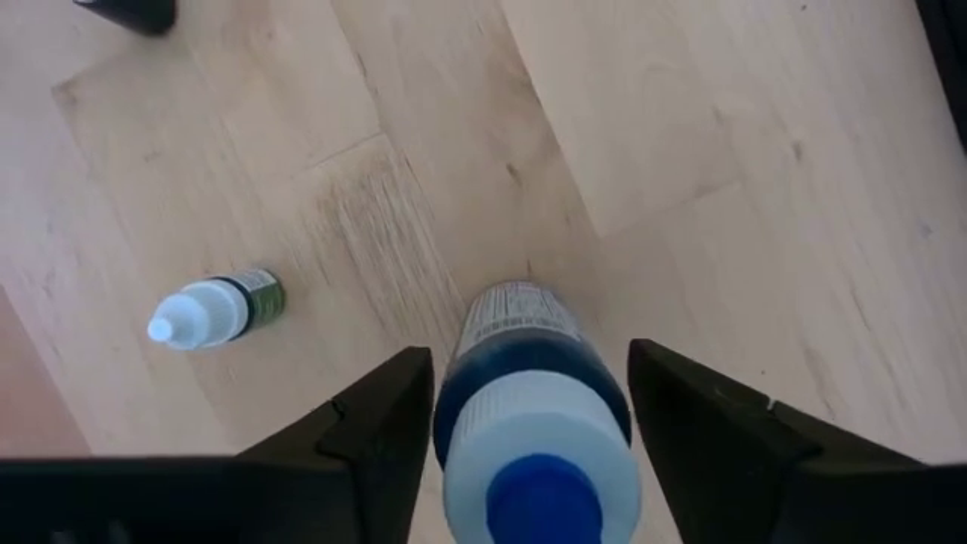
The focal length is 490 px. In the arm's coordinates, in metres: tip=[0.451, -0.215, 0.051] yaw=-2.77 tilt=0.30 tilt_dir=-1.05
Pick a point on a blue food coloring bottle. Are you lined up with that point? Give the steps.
Blue food coloring bottle: pixel (528, 396)
Where the gripper would land: (529, 356)
Error right in the image ≈ -0.002 m
Error up in the image ≈ 0.003 m
Image right, in the arm's axes = (cos(yaw), sin(yaw)) = (cos(-2.77), sin(-2.77)) = (-0.932, -0.363)
Image up, in the arm's axes = (-sin(yaw), cos(yaw)) = (0.363, -0.932)
Move = error right × image right + error up × image up = -0.002 × (-0.932, -0.363) + 0.003 × (0.363, -0.932) = (0.003, -0.002) m
Goal = tip + move = (0.451, -0.215) + (0.003, -0.002) = (0.454, -0.217) m
Distance to move = √(0.003² + (-0.002)²) = 0.004 m
Lined up (within 0.02 m)? 0.004 < 0.02, so yes
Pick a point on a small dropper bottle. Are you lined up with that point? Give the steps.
Small dropper bottle: pixel (216, 309)
Where the gripper would land: (529, 356)
Error right in the image ≈ -0.082 m
Error up in the image ≈ 0.007 m
Image right, in the arm's axes = (cos(yaw), sin(yaw)) = (cos(-2.77), sin(-2.77)) = (-0.932, -0.363)
Image up, in the arm's axes = (-sin(yaw), cos(yaw)) = (0.363, -0.932)
Move = error right × image right + error up × image up = -0.082 × (-0.932, -0.363) + 0.007 × (0.363, -0.932) = (0.079, 0.023) m
Goal = tip + move = (0.451, -0.215) + (0.079, 0.023) = (0.530, -0.192) m
Distance to move = √(0.079² + 0.023²) = 0.082 m
Lined up (within 0.02 m)? 0.082 ≥ 0.02, so no
